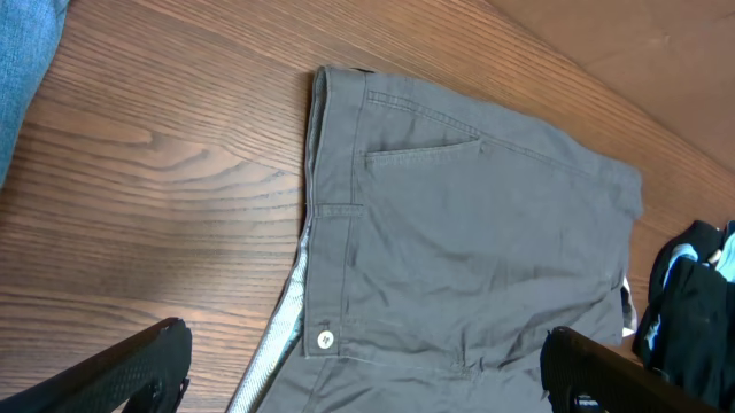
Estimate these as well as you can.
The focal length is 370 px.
Does the TCP fall short of the little white button at x=324, y=337 after 0.4 meters along its heading? No.
How far left or right should I steer the arm to line up with the little white button at x=324, y=337, in meters? A rough figure will do. Something like 0.04 meters to the left.
